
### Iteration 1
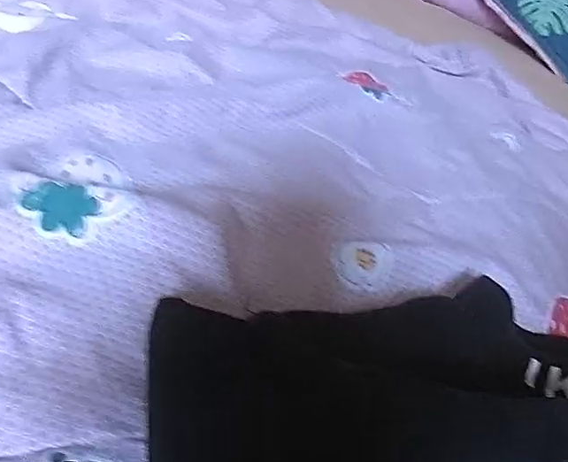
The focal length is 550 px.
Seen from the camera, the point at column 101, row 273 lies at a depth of 22.6 cm.
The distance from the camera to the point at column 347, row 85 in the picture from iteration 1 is 42.8 cm.

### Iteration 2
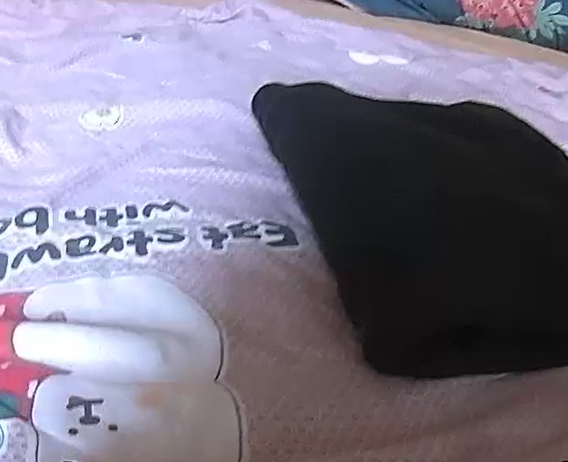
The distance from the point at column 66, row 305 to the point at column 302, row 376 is 11.5 cm.
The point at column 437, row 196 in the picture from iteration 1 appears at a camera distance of 36.4 cm.
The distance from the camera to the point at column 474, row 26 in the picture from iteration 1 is 88.9 cm.
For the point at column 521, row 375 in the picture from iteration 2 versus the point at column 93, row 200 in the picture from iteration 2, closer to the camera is the point at column 521, row 375 in the picture from iteration 2.
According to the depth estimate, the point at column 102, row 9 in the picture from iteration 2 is 64.4 cm from the camera.
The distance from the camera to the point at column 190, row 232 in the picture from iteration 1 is 25.5 cm.
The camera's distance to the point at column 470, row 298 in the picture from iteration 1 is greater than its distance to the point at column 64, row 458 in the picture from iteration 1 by 9.8 cm.
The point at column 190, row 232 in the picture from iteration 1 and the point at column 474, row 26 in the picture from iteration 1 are 82.7 cm apart.
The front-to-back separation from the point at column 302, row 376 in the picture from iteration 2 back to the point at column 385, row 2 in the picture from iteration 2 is 81.5 cm.
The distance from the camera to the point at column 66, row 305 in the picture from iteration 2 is 24.0 cm.
